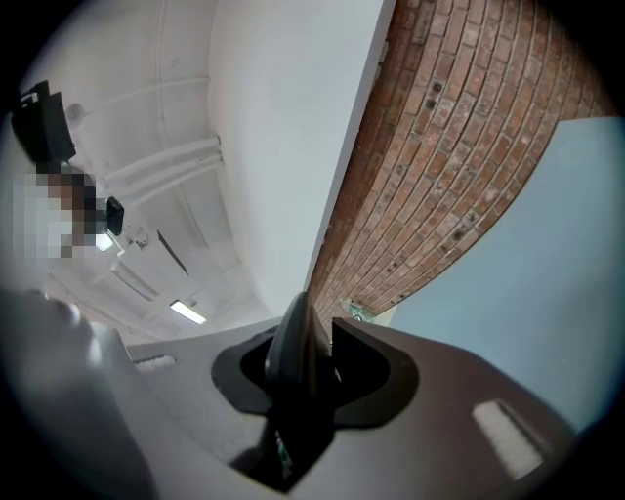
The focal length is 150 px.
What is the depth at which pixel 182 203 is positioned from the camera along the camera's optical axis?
1439mm

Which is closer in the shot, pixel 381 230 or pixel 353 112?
pixel 353 112

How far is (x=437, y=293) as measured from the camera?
535 millimetres

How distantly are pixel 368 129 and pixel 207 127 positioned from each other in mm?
1724

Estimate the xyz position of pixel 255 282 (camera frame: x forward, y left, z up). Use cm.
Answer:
(290.2, 124.3, -75.1)

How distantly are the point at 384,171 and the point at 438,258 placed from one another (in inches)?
18.28

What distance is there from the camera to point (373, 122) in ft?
1.554

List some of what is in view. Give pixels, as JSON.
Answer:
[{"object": "calculator", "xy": [293, 356]}]

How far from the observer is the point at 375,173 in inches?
23.25

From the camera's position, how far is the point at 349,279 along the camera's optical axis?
108.9 cm

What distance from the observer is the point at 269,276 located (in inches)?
78.56

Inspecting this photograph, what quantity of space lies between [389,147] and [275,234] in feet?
3.284

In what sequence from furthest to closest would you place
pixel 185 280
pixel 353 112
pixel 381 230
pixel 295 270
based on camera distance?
1. pixel 185 280
2. pixel 295 270
3. pixel 381 230
4. pixel 353 112

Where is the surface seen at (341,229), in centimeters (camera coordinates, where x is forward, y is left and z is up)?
(89.1, -15.8, 10.7)

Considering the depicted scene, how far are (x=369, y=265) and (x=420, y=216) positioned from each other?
426mm

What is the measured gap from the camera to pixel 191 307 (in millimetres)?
2270

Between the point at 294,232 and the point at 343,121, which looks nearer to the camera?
the point at 343,121

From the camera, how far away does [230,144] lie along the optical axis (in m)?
1.004
